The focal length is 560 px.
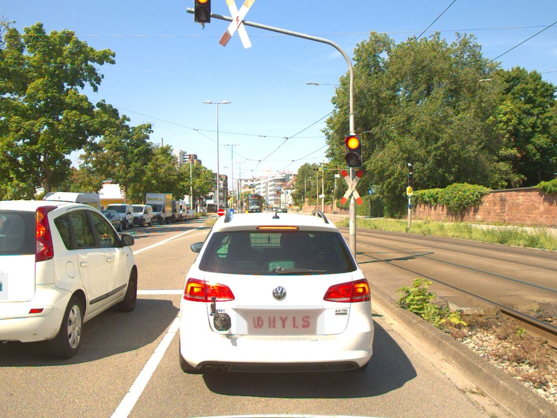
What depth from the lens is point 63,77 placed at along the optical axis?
33564mm

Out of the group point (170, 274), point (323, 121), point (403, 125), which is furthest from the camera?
point (323, 121)

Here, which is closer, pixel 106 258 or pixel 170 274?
pixel 106 258

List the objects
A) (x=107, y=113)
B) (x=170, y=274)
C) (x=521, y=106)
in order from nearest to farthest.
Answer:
(x=170, y=274) < (x=107, y=113) < (x=521, y=106)

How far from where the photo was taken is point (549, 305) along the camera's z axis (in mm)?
8084

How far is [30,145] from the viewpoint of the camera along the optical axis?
33704mm

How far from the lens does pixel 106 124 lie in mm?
32604

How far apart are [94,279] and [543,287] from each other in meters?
7.21

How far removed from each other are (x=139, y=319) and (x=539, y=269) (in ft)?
27.8

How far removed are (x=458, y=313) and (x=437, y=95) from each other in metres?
45.4

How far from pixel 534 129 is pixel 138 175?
5547 cm

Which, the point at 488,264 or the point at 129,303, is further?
the point at 488,264

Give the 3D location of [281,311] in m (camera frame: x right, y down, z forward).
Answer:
(0.02, 0.74, 4.31)

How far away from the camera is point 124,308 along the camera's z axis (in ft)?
26.4

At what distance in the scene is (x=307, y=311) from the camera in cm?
448

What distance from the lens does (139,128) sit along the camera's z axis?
55648mm

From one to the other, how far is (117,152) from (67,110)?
78.6ft

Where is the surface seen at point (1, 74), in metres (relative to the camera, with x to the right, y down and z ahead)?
(-12.60, -5.84, 25.28)

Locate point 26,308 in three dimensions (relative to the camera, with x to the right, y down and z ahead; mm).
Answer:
(-2317, 868, 5121)

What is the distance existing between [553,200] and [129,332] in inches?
1028

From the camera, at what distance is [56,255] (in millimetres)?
5405

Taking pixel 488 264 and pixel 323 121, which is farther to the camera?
pixel 323 121

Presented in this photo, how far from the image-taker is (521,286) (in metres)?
9.57
